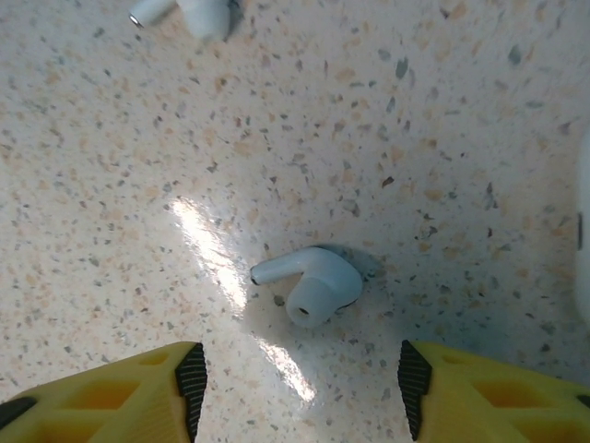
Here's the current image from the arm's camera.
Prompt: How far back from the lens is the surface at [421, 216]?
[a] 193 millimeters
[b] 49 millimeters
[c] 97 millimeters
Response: [c]

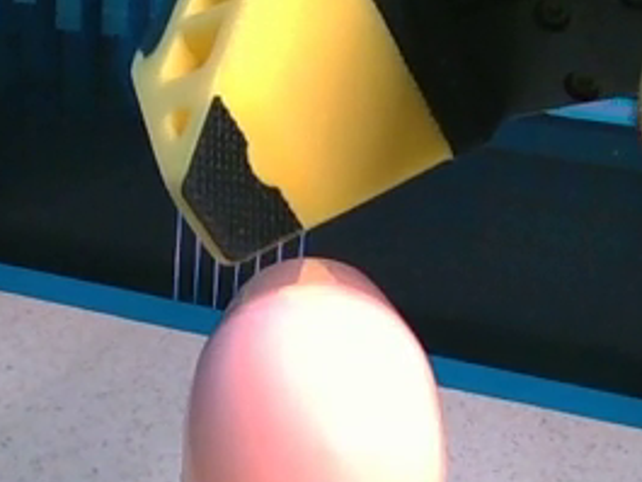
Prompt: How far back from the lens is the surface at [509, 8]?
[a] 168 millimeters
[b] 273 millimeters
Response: [a]

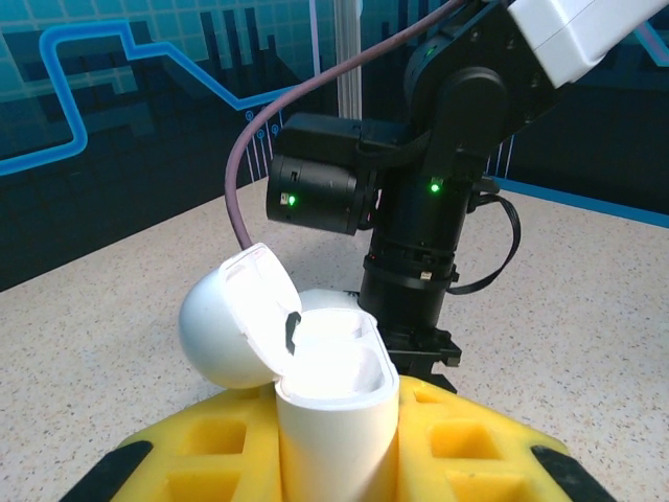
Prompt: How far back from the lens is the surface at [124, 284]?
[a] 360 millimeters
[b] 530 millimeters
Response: [b]

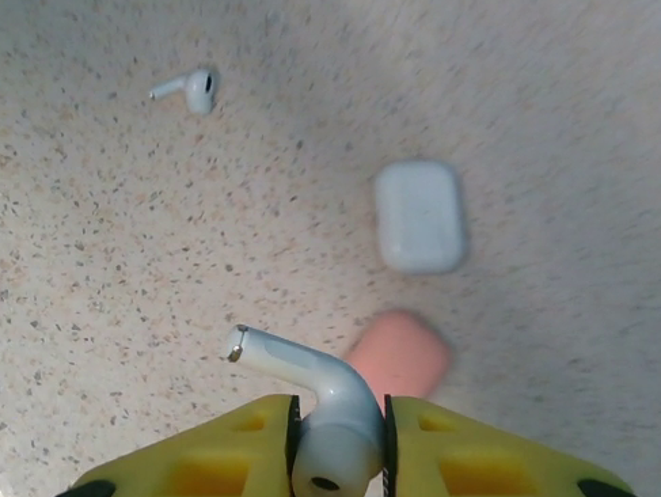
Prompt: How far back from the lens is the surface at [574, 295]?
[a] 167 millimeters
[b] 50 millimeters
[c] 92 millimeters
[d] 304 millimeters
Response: [d]

